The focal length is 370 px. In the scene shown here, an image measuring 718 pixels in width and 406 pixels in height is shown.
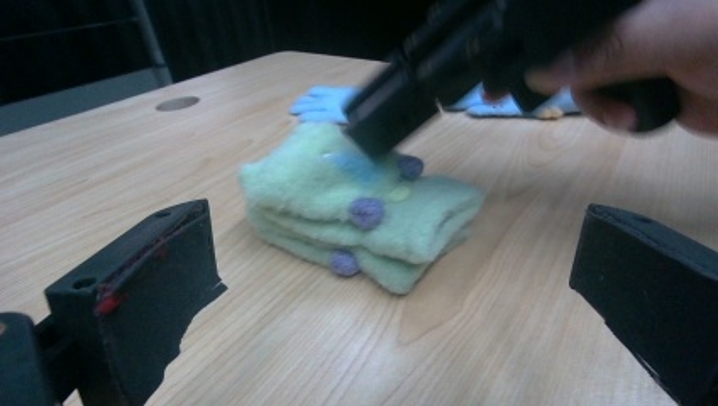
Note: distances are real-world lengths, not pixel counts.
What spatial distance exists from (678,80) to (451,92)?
0.294ft

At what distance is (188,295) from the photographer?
8.0 centimetres

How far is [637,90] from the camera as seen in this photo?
162 mm

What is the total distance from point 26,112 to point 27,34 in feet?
0.94

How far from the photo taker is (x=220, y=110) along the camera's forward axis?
406 millimetres

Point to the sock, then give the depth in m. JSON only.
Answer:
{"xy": [356, 203], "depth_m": 0.172}

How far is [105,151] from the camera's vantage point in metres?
0.34

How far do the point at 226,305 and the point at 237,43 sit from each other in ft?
5.97

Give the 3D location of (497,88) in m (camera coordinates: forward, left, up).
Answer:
(0.130, -0.049, 0.041)

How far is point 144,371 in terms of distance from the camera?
0.217 ft

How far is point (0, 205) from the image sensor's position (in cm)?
26.8

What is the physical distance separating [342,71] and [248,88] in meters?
0.13

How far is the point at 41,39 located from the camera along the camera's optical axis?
4.355ft

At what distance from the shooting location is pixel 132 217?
0.24m

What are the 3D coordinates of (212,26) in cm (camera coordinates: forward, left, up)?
(163.9, 65.7, 79.6)

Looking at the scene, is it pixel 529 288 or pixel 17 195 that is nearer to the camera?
pixel 529 288

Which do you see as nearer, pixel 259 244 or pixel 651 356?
pixel 651 356

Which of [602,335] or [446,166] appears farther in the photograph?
[446,166]
